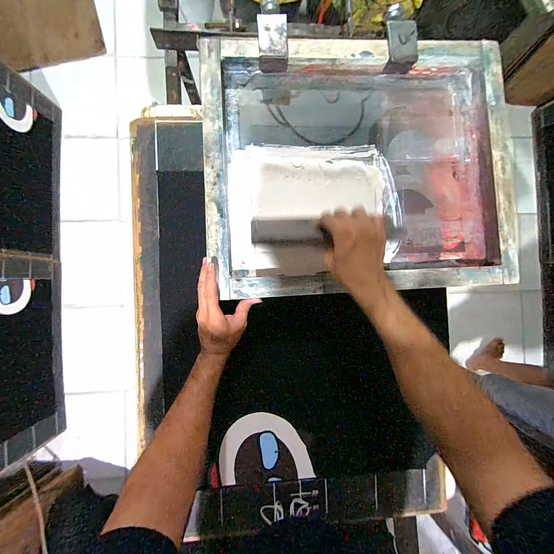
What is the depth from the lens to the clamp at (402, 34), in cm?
48.0
